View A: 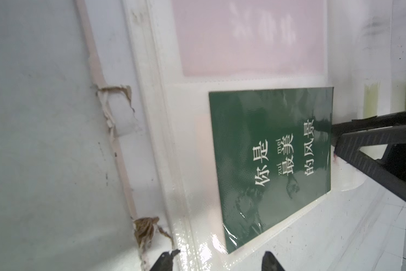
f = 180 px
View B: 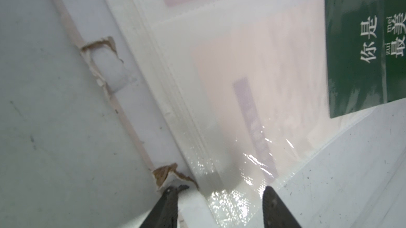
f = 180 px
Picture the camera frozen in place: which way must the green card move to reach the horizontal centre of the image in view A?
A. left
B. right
A. left
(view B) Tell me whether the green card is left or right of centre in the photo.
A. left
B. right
B. right
